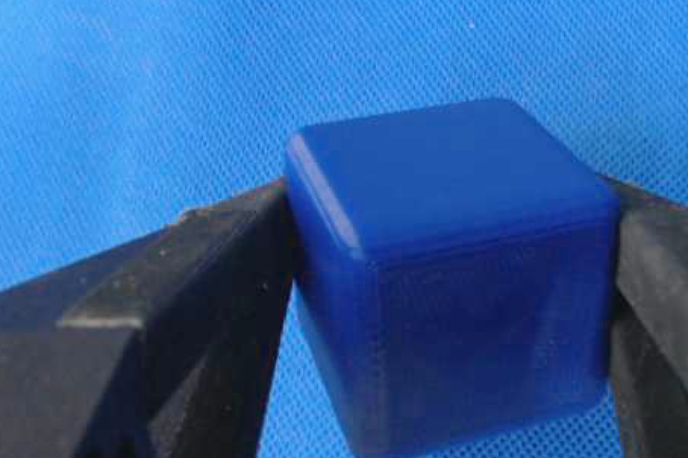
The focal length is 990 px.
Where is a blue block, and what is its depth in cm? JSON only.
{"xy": [455, 285], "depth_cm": 12.6}
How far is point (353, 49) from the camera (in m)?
0.206
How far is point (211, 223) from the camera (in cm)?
12.7
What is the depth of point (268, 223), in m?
0.138
